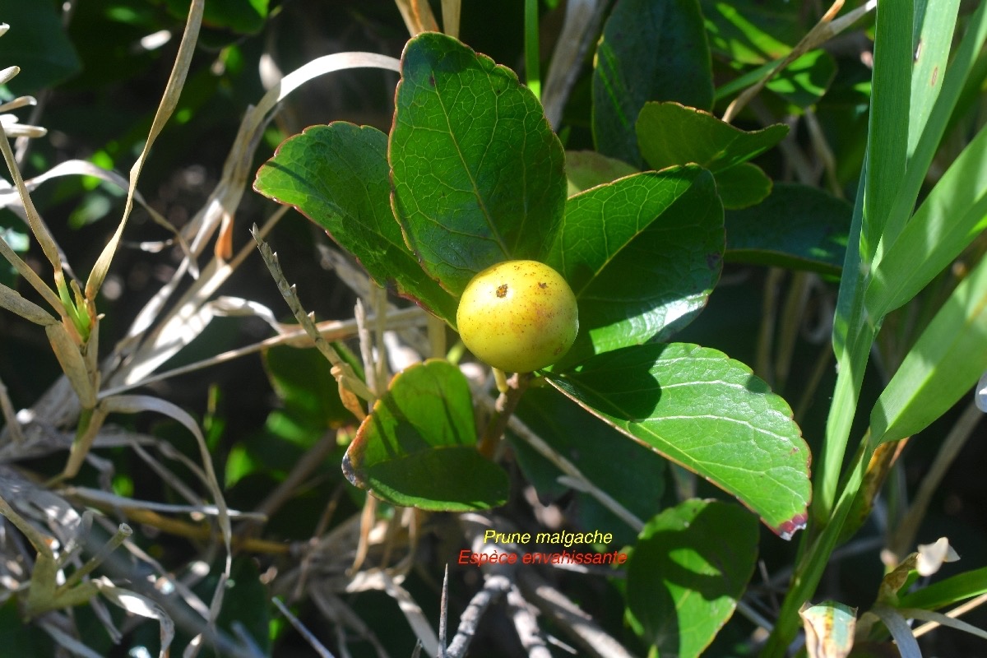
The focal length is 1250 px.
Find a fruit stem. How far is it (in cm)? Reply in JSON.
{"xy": [502, 414], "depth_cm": 20.8}
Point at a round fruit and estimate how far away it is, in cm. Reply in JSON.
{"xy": [518, 316], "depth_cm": 17.5}
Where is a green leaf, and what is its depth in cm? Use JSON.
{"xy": [472, 163], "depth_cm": 18.6}
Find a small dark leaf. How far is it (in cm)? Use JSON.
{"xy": [350, 202], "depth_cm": 18.6}
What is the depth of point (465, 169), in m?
0.186
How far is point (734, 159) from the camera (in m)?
0.214
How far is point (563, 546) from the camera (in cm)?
25.9
